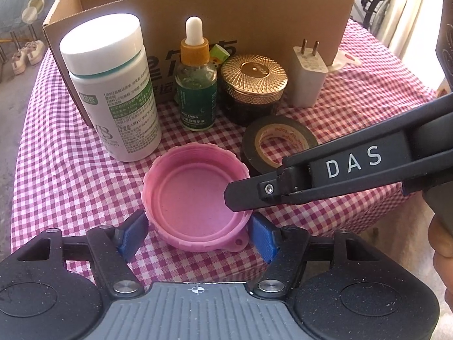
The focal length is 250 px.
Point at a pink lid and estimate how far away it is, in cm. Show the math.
Pixel: (196, 200)
Opposite edges: (196, 142), (196, 252)
Size in pixels = 252 - 142 = 110 px
True size ≈ 6.4 cm
Distance = focal length · true size / size in pixels = 250 · 6.4 / 110 = 14.5 cm
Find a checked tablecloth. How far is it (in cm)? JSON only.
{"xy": [67, 178], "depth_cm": 18.3}
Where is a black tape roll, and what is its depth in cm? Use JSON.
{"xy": [278, 143], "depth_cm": 19.4}
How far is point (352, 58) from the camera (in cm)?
28.1
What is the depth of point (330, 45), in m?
0.235
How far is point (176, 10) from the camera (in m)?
0.154
